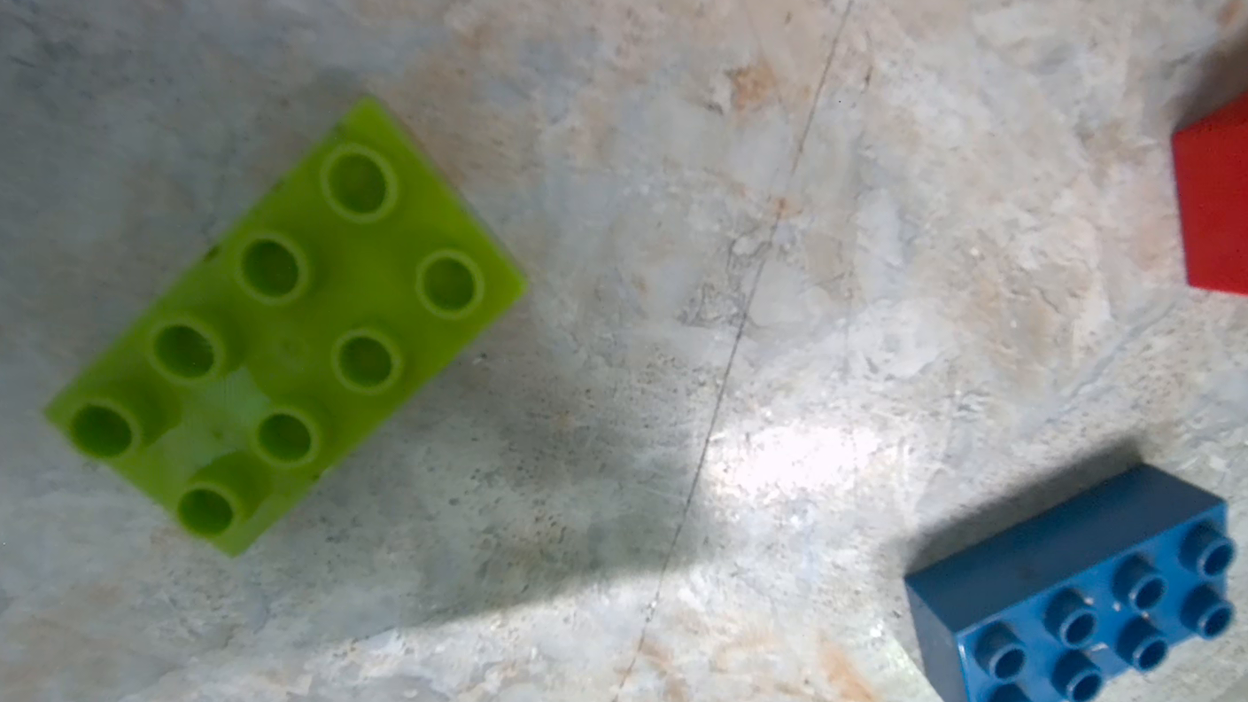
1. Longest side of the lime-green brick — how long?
Around 6.2 cm long.
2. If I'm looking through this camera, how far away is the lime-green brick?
I'd estimate 8.5 cm.
